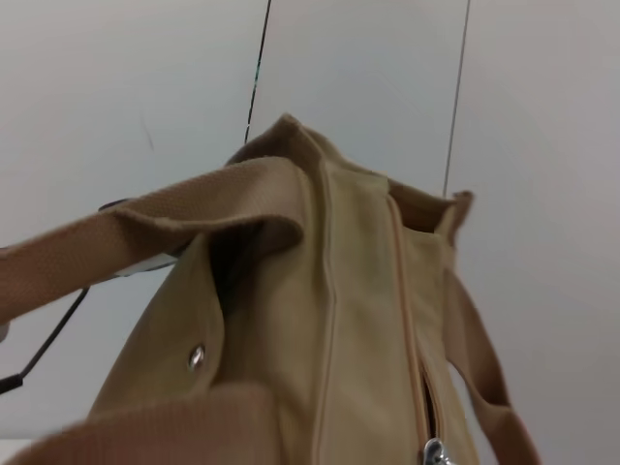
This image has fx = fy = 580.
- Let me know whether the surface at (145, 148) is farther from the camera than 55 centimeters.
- yes
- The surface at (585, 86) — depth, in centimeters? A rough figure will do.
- The depth is 60 centimeters.
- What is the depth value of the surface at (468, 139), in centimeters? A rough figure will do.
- It's about 67 centimeters away.
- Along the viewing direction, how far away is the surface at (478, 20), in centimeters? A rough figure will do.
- Looks like 70 centimeters.
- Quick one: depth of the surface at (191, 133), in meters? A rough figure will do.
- That's 0.89 meters.
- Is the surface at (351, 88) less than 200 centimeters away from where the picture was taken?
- yes
